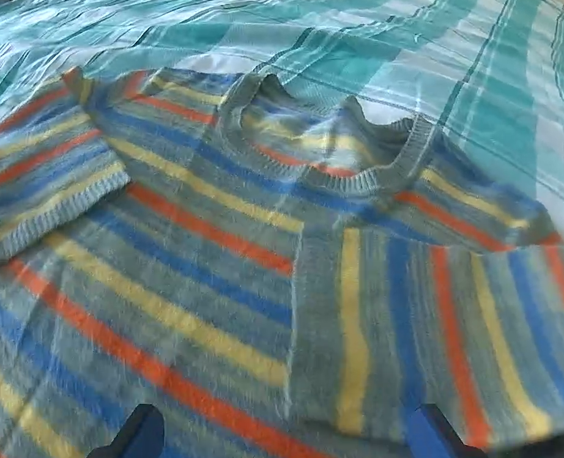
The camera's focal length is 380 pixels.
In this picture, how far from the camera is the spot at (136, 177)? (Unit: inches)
~8.8in.
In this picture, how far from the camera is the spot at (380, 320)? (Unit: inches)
~6.6in.
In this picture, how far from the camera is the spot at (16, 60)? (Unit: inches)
~14.4in.
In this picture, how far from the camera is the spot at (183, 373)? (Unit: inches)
~5.7in.
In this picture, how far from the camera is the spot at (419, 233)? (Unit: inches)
~8.1in.
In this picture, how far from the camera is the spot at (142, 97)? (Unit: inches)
~11.5in.
